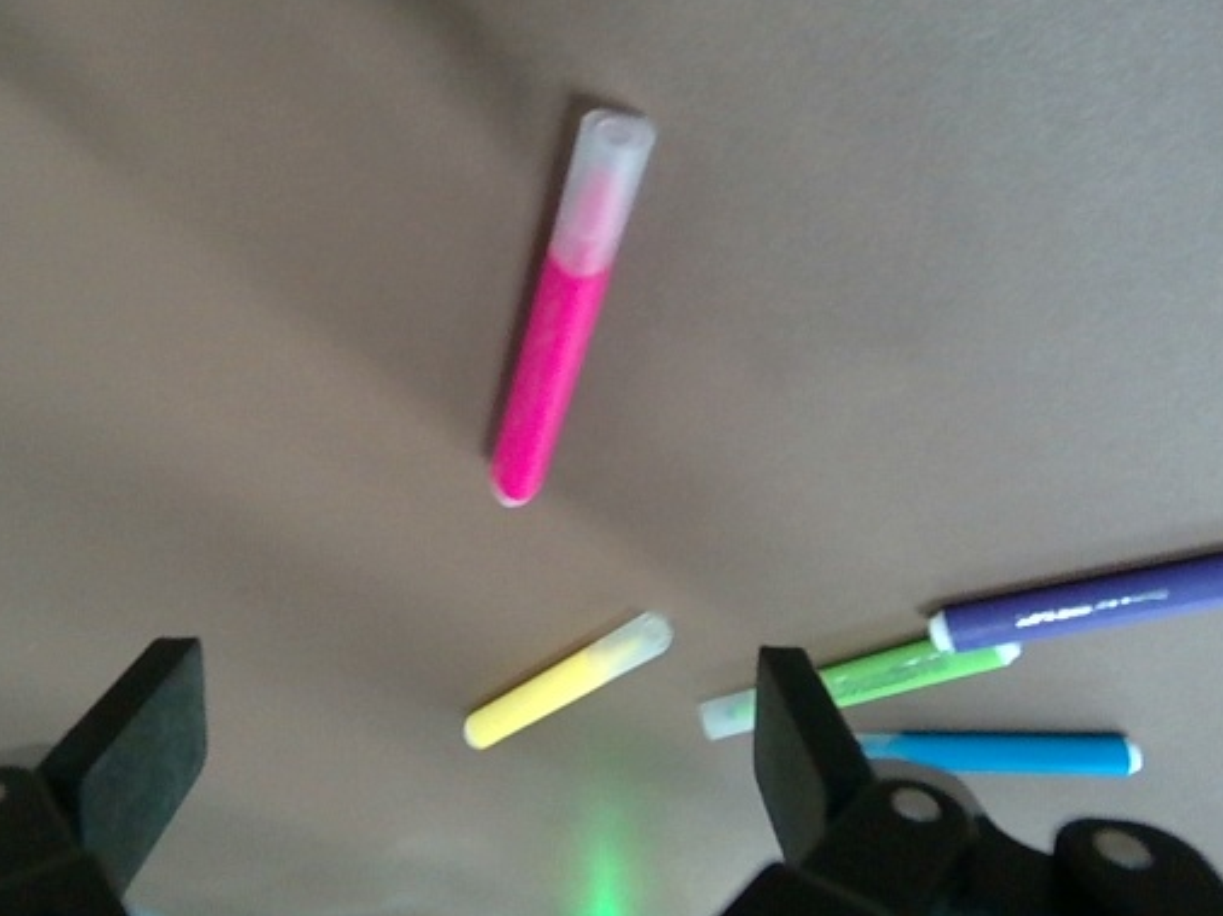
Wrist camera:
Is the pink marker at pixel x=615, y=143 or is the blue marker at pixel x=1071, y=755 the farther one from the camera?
blue marker
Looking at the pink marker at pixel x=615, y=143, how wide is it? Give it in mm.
15
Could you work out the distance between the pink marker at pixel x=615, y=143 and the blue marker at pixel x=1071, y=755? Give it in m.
0.364
